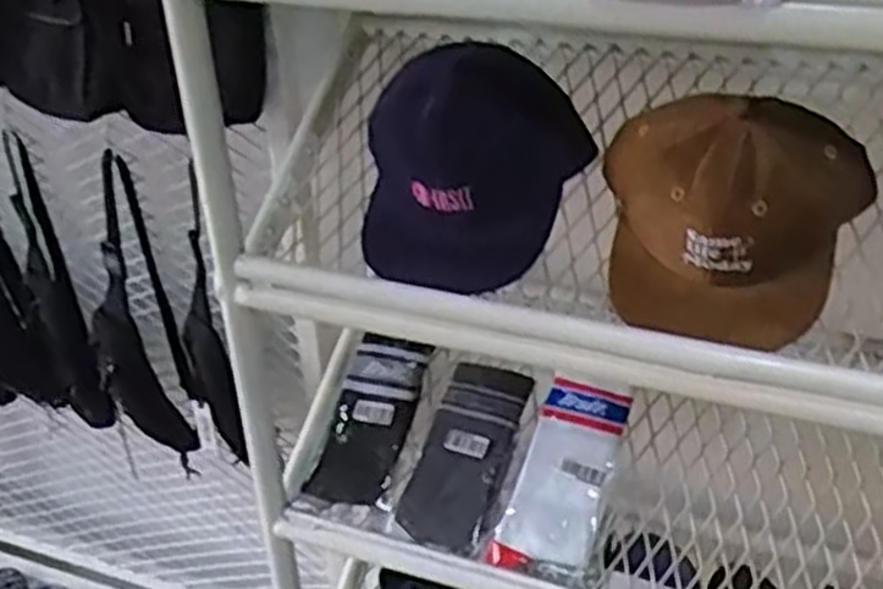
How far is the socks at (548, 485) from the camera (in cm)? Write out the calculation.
Endpoints: (583, 379), (529, 571)
Actual size ~ 19.9 cm
Size in pixels = sqrt((583 - 529)**2 + (571 - 379)**2) = 199 px
Focal length ~ 960 px
Distance from the camera = focal length * actual size / size in pixels = 960 * 19.9 / 199 = 96.0 cm
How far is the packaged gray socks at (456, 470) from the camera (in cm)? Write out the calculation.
Endpoints: (495, 367), (431, 547)
Actual size ~ 19.7 cm
Size in pixels = sqrt((495 - 431)**2 + (547 - 367)**2) = 191 px
Distance from the camera = focal length * actual size / size in pixels = 960 * 19.7 / 191 = 99.0 cm
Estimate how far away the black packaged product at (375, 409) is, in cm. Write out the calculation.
Endpoints: (401, 339), (338, 503)
Actual size ~ 19.0 cm
Size in pixels = sqrt((401 - 338)**2 + (503 - 339)**2) = 176 px
Distance from the camera = focal length * actual size / size in pixels = 960 * 19.0 / 176 = 103.6 cm
